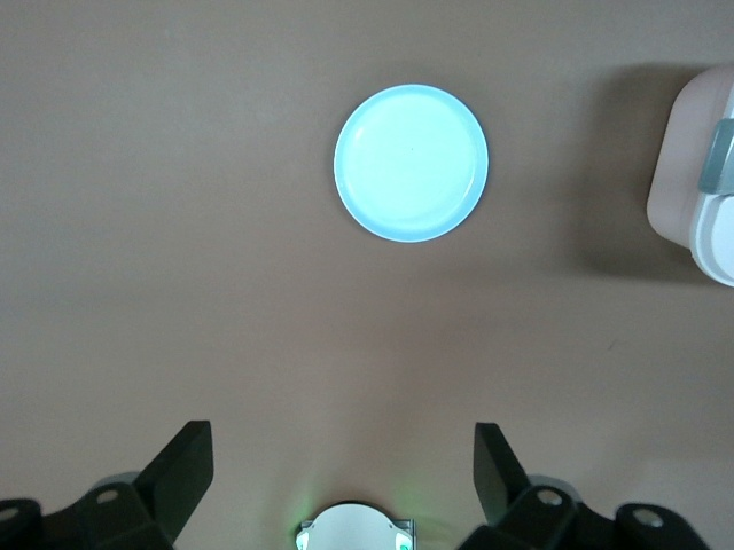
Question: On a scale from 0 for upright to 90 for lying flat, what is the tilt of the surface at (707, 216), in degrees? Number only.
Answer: 46

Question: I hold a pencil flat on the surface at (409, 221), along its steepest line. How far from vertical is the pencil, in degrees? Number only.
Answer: 82

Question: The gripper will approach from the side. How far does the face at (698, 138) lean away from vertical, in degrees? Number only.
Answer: 8

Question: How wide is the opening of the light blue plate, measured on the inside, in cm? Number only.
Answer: 17.2

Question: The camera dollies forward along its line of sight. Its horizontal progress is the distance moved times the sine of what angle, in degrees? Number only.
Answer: 17

